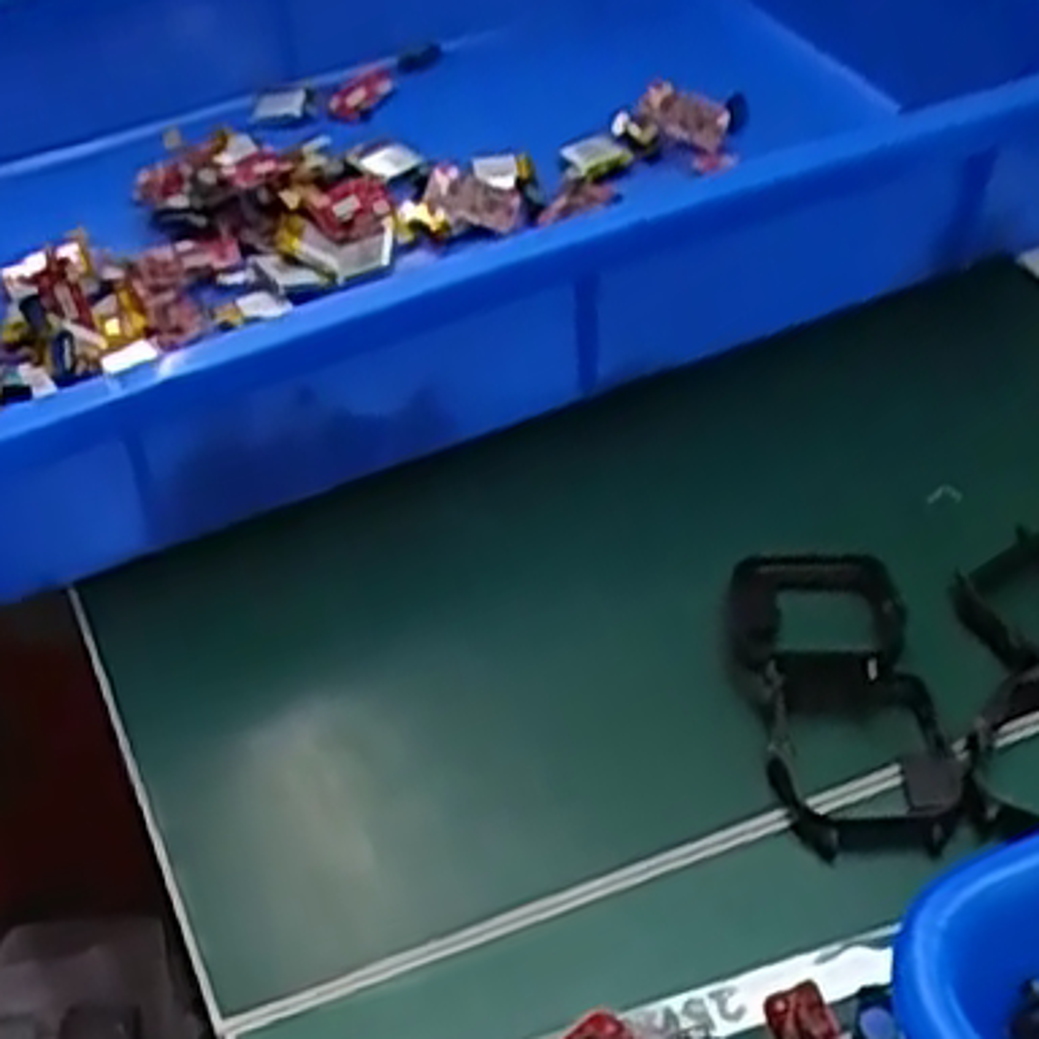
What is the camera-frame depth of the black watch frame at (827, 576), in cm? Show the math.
Edges: (725, 616), (906, 616)
True size across the line of sight ≈ 4.2 cm
Size in pixels = 906 - 725 = 181 px
Focal length ≈ 1590 px
Distance from the camera = focal length · true size / size in pixels = 1590 · 4.2 / 181 = 36.9 cm
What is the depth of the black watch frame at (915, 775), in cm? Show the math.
Edges: (765, 767), (963, 767)
True size across the line of sight ≈ 4.3 cm
Size in pixels = 963 - 765 = 198 px
Distance from the camera = focal length · true size / size in pixels = 1590 · 4.3 / 198 = 34.5 cm
